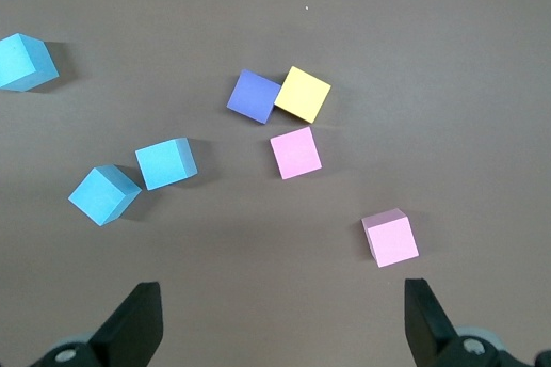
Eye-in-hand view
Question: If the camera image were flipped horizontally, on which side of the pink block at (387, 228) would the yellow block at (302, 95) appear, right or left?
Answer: right

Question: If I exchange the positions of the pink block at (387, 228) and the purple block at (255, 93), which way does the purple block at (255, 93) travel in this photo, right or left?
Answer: right

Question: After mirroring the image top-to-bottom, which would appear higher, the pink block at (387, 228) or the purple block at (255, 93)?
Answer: the pink block

